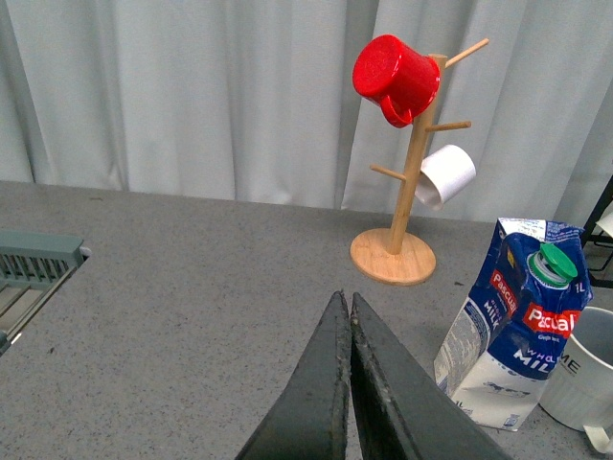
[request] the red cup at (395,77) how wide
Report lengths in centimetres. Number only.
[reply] 9.1
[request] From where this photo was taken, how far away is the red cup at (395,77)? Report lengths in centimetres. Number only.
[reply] 38.2
